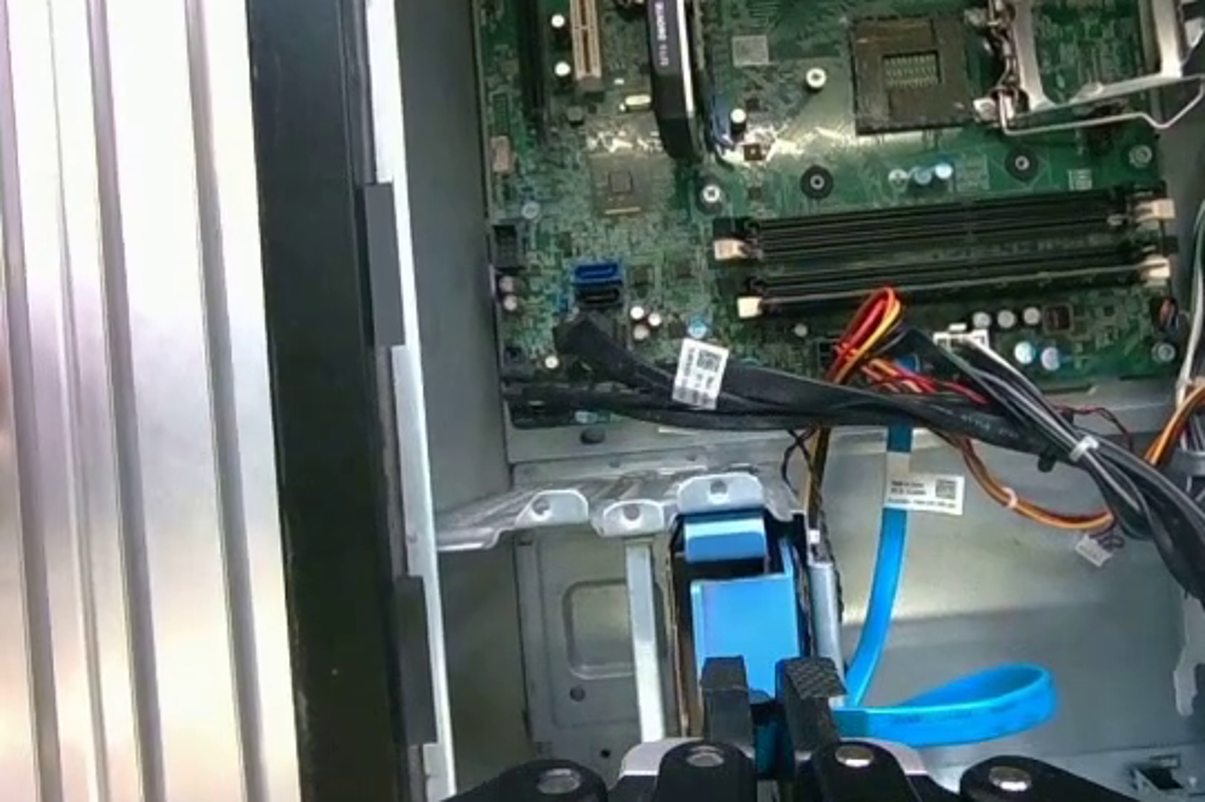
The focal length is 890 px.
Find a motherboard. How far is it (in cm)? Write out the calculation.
Location: (749, 121)
Edges: (482, 100), (1137, 100)
Span in the image = 1137 − 482 = 655 px
True span ≈ 23.5 cm
Depth = focal length × true span ÷ span in the image = 890 × 23.5 ÷ 655 = 31.9 cm
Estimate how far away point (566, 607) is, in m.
0.332
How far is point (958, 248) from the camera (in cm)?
31.5
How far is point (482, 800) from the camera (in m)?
0.100
